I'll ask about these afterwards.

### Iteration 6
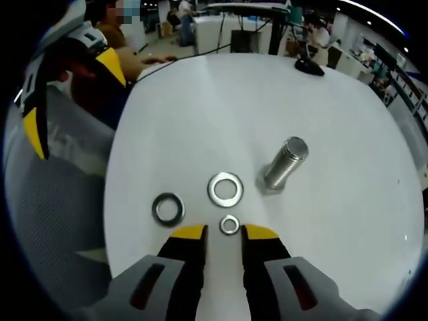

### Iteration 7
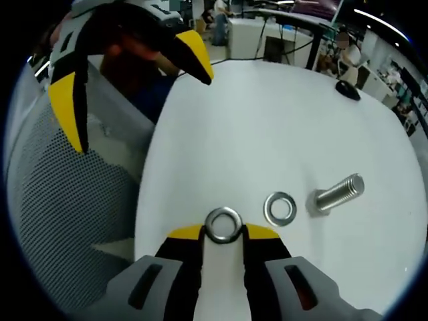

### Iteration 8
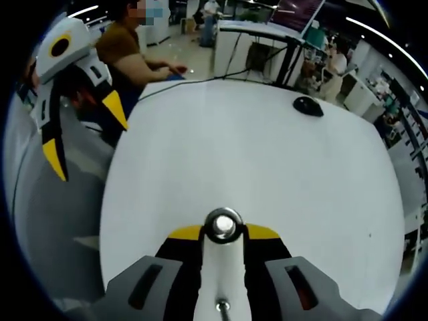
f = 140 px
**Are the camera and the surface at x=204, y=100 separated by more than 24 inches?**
No.

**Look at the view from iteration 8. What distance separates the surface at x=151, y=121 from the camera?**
Its depth is about 10.6 inches.

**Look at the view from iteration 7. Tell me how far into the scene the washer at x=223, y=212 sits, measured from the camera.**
Roughly 5.2 inches.

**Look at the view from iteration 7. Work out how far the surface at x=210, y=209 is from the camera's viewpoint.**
I'd estimate 5.3 inches.

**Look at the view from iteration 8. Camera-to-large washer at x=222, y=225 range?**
Estimated at 5.0 inches.

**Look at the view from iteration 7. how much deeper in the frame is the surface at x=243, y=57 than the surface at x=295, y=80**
By about 54.1 inches.

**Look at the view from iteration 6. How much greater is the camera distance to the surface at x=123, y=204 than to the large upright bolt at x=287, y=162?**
It's 1.7 inches deeper.

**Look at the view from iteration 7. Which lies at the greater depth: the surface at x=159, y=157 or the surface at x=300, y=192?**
I think the surface at x=159, y=157.

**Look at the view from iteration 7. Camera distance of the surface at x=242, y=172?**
Around 6.0 inches.

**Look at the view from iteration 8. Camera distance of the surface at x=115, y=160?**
About 8.7 inches from the camera.

